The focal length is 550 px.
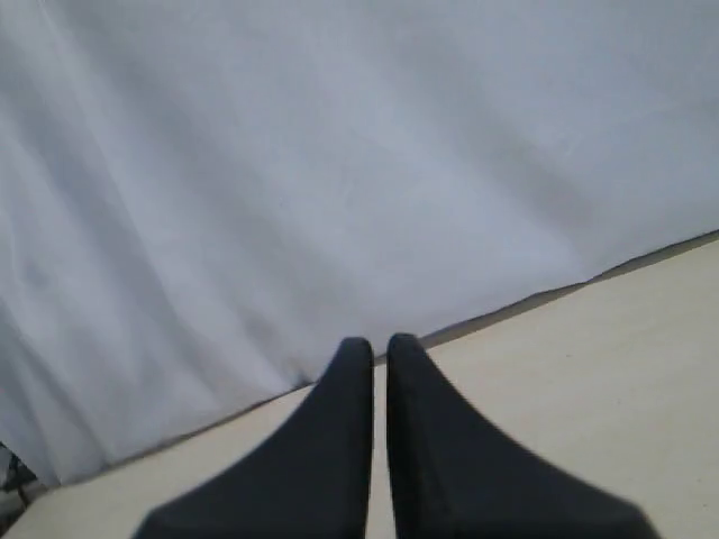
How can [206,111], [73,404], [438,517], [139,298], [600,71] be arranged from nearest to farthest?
[438,517] → [600,71] → [206,111] → [139,298] → [73,404]

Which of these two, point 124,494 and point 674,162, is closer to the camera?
point 674,162

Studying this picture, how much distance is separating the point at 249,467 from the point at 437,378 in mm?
38

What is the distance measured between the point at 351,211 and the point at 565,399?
319 mm

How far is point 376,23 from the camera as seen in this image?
0.608 m

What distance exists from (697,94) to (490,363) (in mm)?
360

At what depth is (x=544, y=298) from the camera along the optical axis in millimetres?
694

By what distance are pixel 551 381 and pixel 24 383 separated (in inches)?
29.14

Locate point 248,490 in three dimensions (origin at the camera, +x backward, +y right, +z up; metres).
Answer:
(-0.061, -0.012, -0.027)

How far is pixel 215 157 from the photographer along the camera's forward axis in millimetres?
679

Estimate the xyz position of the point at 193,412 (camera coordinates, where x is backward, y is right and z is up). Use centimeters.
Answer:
(-80.7, -23.8, -24.0)

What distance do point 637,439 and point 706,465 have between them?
2.11 inches

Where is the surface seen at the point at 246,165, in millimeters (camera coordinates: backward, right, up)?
(-677, -136, 100)

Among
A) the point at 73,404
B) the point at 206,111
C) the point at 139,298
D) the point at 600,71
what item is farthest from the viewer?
the point at 73,404

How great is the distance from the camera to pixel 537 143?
627 mm

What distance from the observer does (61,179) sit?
717 mm

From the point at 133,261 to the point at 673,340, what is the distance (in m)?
0.633

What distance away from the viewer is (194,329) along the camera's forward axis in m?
0.761

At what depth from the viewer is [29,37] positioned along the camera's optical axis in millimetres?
658

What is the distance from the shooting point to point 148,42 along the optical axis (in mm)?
644

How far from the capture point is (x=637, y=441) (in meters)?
0.418

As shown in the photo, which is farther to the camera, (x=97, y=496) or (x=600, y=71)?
(x=97, y=496)

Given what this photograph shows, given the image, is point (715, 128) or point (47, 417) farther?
point (47, 417)
